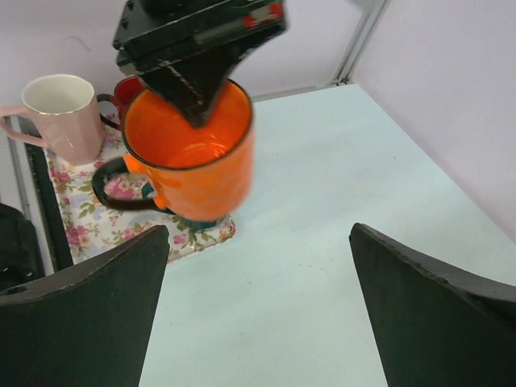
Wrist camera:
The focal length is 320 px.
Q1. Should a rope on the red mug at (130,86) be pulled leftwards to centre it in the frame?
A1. no

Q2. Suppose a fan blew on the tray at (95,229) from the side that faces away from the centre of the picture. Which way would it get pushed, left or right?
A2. right

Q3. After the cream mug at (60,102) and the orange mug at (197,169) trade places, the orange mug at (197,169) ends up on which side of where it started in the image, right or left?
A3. left

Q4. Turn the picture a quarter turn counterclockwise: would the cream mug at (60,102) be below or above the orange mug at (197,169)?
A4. below

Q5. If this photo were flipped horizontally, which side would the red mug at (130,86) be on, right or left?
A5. right

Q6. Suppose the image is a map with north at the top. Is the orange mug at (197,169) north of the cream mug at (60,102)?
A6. no

